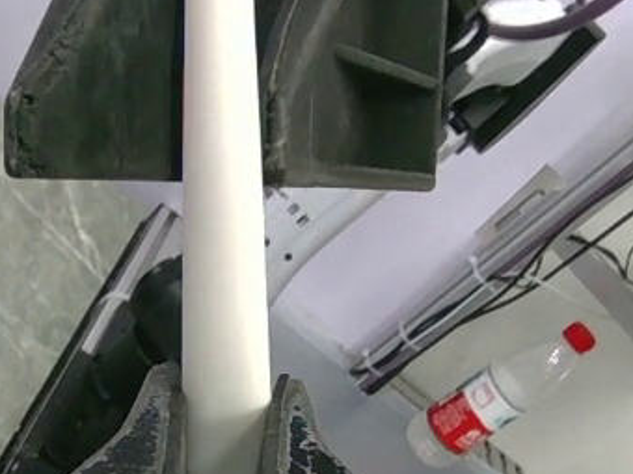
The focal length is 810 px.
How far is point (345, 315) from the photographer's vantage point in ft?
3.03

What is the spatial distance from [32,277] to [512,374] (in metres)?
0.48

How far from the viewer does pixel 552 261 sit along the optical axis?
2.740 ft

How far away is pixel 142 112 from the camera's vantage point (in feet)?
0.49

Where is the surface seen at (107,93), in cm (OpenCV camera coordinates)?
(-3.6, -2.5, 13.9)

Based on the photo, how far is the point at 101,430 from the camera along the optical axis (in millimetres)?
566

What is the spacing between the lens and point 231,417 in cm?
11.6

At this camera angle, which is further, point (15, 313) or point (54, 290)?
point (54, 290)

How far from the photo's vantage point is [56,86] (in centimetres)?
12.7

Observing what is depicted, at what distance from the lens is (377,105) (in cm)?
18.0

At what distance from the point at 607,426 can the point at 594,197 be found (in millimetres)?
491

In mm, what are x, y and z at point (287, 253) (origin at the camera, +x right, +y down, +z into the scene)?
(-20, 12, 550)

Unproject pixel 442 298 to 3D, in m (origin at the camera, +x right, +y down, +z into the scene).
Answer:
(0.133, 0.067, 0.866)

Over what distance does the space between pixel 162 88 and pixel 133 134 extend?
12 millimetres

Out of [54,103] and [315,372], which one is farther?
[315,372]

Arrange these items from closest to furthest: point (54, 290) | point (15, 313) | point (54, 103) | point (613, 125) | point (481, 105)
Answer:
1. point (54, 103)
2. point (481, 105)
3. point (15, 313)
4. point (54, 290)
5. point (613, 125)

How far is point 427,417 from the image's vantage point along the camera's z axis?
0.89m

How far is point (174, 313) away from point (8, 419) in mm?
138

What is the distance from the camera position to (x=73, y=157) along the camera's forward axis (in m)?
0.13

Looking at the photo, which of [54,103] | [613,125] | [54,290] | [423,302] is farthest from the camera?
[423,302]

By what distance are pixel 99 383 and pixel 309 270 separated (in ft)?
1.16

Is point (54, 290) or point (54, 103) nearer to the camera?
point (54, 103)

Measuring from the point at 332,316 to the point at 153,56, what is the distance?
0.78 meters
